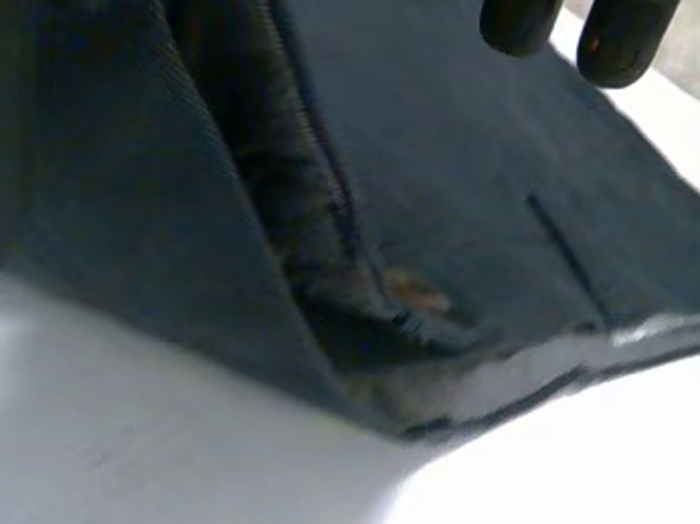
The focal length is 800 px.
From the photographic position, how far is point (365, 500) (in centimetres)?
17.2

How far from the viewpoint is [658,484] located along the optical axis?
22.5 centimetres

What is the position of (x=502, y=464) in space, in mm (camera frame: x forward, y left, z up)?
(200, -37, -48)

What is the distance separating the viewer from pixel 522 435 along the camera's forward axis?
211 mm

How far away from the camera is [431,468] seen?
188 millimetres

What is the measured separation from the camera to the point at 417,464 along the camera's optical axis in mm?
187

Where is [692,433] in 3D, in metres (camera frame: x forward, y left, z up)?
(0.250, -0.103, -0.051)

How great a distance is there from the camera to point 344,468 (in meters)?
0.176

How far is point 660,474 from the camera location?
0.228m

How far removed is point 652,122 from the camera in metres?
0.485

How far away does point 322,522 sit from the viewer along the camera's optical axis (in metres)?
0.164

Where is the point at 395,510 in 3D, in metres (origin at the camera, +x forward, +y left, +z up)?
(0.174, -0.009, -0.052)
